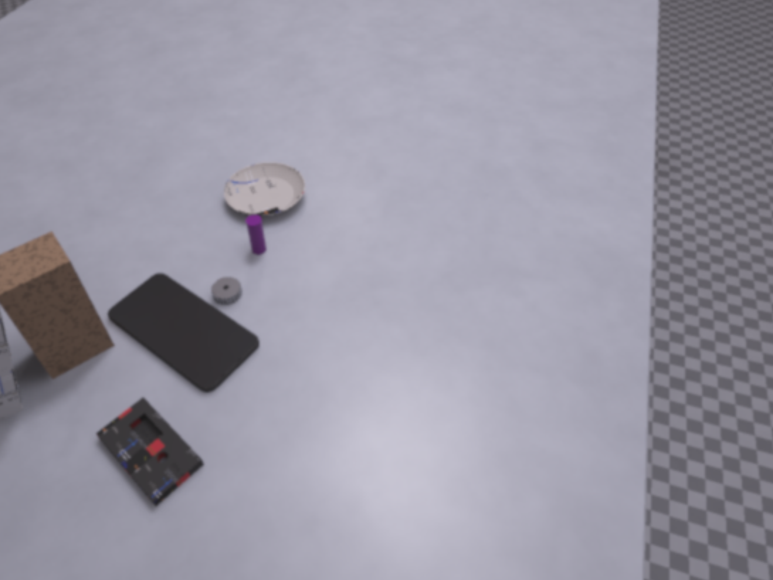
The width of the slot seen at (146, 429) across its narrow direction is 17 mm.
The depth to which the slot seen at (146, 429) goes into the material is 9 mm.
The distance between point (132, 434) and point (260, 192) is 347 mm.
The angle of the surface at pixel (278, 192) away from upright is 90 degrees.
